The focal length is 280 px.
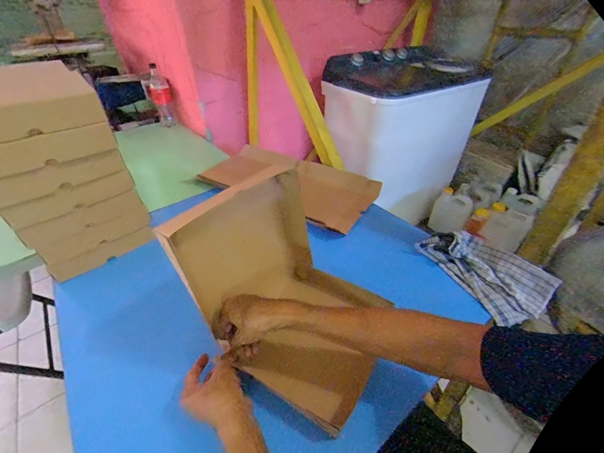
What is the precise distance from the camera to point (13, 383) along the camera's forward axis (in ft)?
4.13

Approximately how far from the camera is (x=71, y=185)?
577mm

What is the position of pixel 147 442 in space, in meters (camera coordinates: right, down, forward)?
(-0.239, 0.333, 0.439)

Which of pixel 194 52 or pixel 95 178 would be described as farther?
pixel 194 52

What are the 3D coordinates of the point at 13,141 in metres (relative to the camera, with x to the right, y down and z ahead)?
(-0.496, -0.146, 0.489)

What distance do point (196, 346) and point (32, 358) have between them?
136.7 centimetres

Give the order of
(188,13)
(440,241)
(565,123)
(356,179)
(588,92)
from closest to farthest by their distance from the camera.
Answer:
(440,241) → (356,179) → (188,13) → (588,92) → (565,123)

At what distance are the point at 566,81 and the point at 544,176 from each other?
23.02 inches

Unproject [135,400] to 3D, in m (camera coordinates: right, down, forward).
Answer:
(-0.278, 0.290, 0.475)

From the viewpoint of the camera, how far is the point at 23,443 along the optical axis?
1064 millimetres

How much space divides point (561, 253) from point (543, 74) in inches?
26.23

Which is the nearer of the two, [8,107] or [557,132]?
[8,107]

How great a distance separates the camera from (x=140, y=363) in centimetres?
51.7

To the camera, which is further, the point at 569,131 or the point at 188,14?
the point at 569,131

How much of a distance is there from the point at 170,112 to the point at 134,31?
0.49 m

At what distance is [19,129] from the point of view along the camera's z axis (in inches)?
19.29

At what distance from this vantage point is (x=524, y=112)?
1439 millimetres

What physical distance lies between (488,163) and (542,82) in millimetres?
624

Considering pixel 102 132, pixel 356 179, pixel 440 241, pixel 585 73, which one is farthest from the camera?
pixel 585 73

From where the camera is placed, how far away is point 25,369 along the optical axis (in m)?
1.01

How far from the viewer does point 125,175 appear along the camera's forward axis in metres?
0.64

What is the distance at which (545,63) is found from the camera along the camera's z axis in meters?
0.95

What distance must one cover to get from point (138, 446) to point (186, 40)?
1257 millimetres
